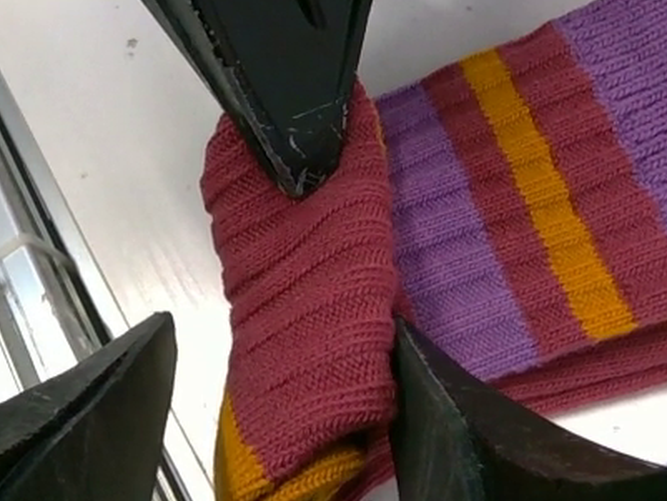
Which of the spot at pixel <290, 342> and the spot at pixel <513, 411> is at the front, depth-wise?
The spot at pixel <513, 411>
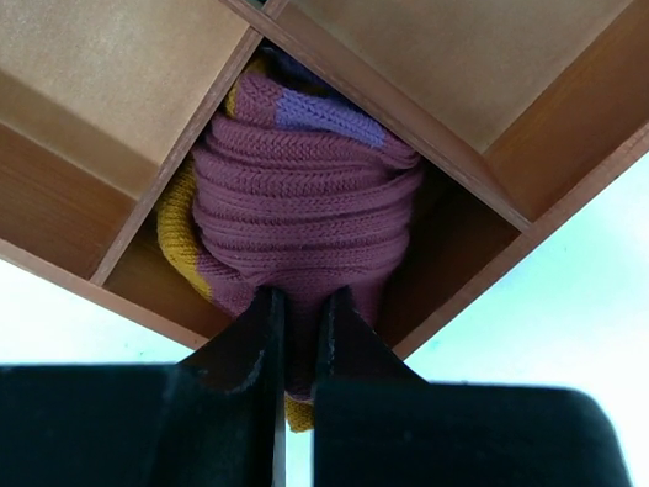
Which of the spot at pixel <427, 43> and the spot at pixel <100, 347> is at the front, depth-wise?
The spot at pixel <427, 43>
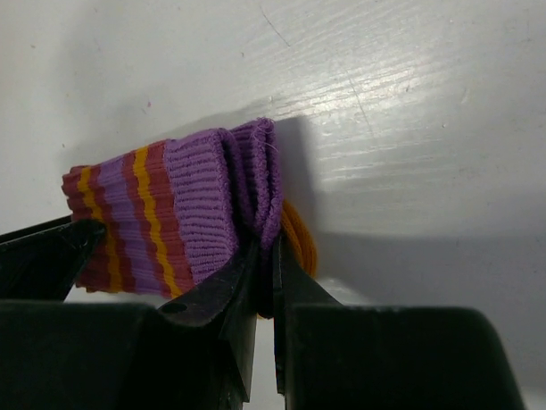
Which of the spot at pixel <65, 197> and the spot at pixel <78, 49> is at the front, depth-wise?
The spot at pixel <78, 49>
